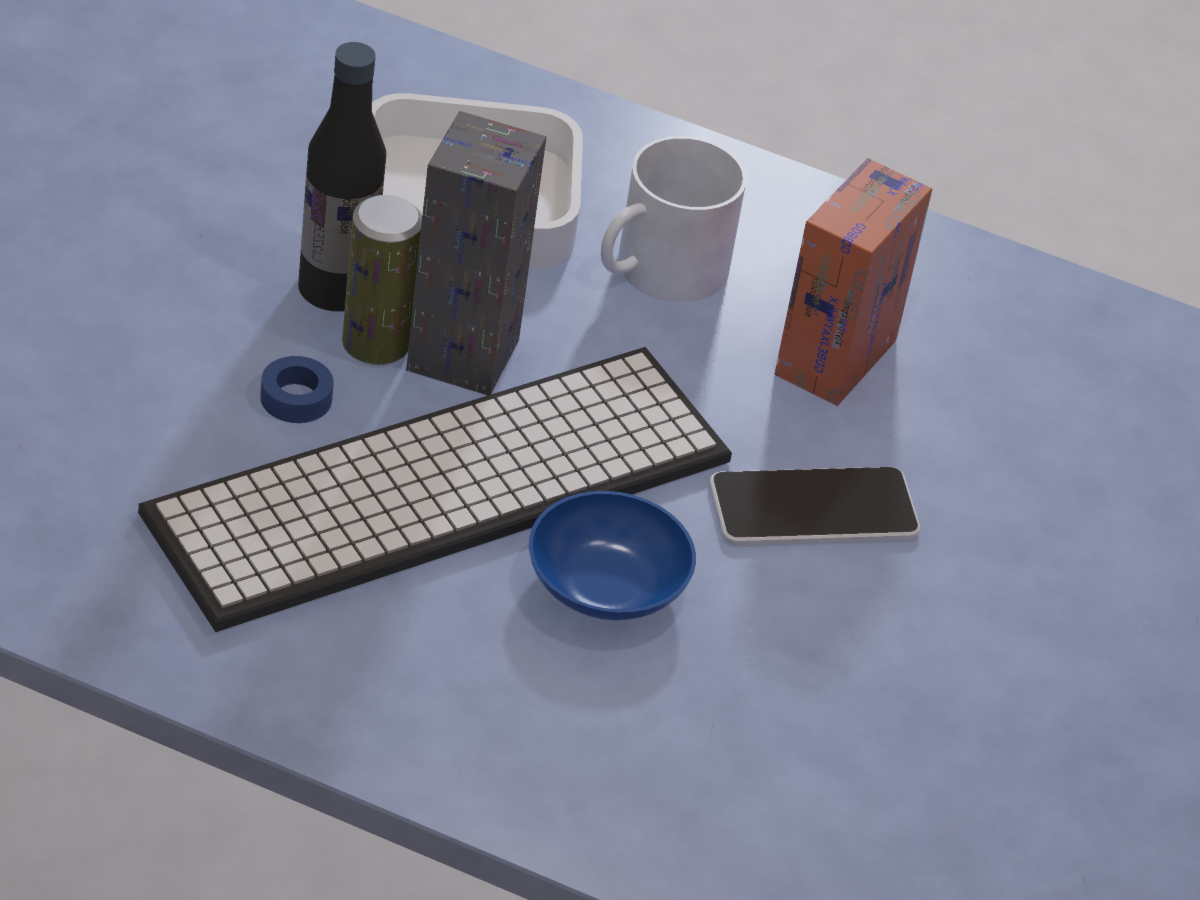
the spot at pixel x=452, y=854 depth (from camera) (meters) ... 2.33
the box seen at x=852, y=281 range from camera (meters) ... 2.59
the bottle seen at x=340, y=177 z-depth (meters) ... 2.59
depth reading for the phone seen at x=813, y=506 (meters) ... 2.58
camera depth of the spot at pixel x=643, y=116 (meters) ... 2.91
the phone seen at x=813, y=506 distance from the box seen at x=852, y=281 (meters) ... 0.17
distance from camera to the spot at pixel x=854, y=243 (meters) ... 2.57
